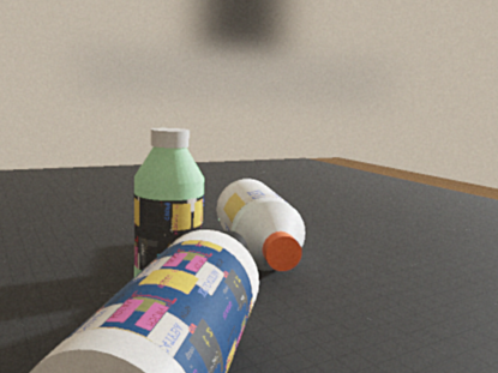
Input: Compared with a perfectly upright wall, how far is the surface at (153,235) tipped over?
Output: 0 degrees
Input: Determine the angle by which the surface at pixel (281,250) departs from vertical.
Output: 0 degrees
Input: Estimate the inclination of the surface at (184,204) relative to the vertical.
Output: 0 degrees
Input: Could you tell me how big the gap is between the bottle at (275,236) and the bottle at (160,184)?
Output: 31 mm
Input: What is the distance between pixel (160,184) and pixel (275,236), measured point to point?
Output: 101 mm
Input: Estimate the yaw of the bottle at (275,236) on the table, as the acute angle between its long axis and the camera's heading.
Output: 13 degrees
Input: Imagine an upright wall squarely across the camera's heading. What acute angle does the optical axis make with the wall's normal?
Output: 11 degrees
